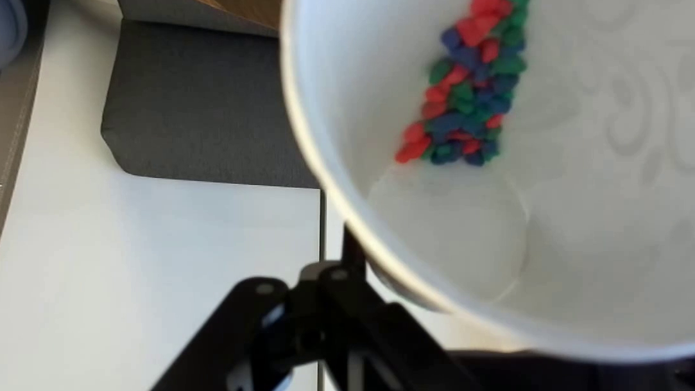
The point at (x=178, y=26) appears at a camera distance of 1.4 m.
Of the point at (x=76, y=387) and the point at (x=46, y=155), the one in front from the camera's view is the point at (x=76, y=387).
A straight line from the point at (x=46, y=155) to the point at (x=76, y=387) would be 0.7 m long.
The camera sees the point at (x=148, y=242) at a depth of 1.5 m.
